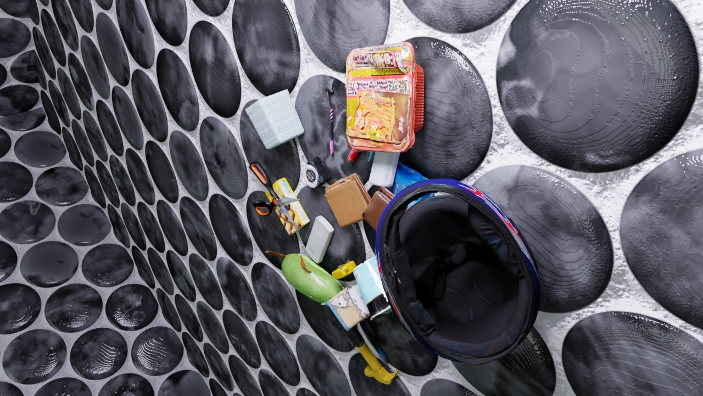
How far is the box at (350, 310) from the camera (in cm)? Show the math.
Endpoints: (328, 306), (358, 284)
Actual size ≈ 8.9 cm
Size in the image = √((358 − 328)² + (306 − 284)²) = 37 px
Focal length ≈ 500 px
Distance from the camera = focal length × actual size ÷ size in the image = 500 × 8.9 ÷ 37 = 120.3 cm
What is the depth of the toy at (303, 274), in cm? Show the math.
Endpoints: (266, 250), (329, 299)
Actual size ≈ 21.8 cm
Size in the image = √((329 − 266)² + (299 − 250)²) = 80 px
Distance from the camera = focal length × actual size ÷ size in the image = 500 × 21.8 ÷ 80 = 136.2 cm
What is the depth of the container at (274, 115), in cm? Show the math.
Endpoints: (265, 97), (285, 142)
Actual size ≈ 11.9 cm
Size in the image = √((285 − 265)² + (142 − 97)²) = 49 px
Distance from the camera = focal length × actual size ÷ size in the image = 500 × 11.9 ÷ 49 = 121.4 cm
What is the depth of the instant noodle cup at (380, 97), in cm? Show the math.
Endpoints: (385, 45), (385, 152)
Actual size ≈ 19.3 cm
Size in the image = 152 − 45 = 107 px
Distance from the camera = focal length × actual size ÷ size in the image = 500 × 19.3 ÷ 107 = 90.2 cm
